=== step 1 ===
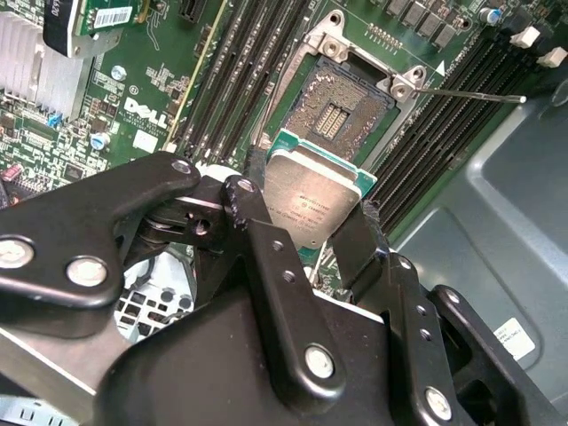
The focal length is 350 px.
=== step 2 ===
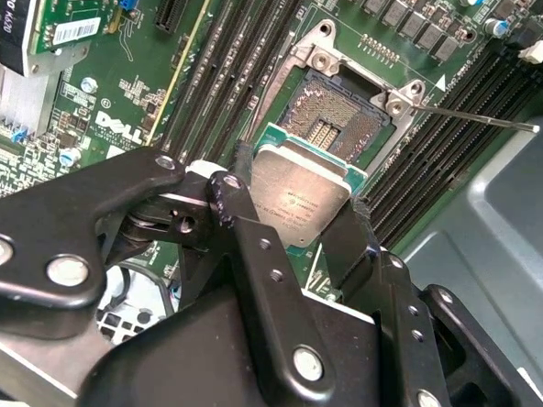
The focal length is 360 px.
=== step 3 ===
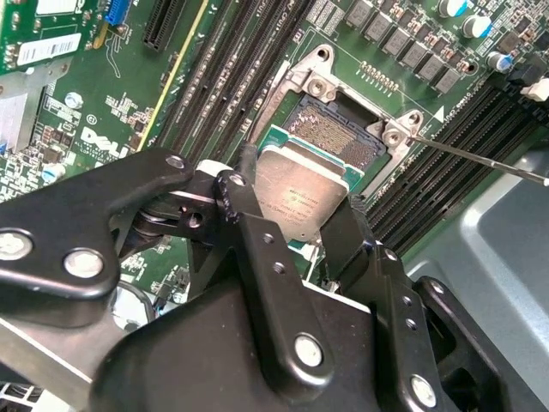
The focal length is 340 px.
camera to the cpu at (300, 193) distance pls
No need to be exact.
6 inches
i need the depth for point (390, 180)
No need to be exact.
7 inches
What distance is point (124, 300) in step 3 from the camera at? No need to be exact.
10 inches
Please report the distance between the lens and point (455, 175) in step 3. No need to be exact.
7 inches
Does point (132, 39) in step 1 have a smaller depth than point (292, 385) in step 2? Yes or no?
no
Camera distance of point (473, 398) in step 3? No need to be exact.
3 inches
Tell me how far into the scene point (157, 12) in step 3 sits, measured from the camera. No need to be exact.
5 inches
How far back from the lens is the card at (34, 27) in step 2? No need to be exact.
4 inches
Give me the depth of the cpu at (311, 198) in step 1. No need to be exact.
6 inches
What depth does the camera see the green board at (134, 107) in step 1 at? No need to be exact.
8 inches
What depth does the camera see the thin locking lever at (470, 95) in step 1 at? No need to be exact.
6 inches
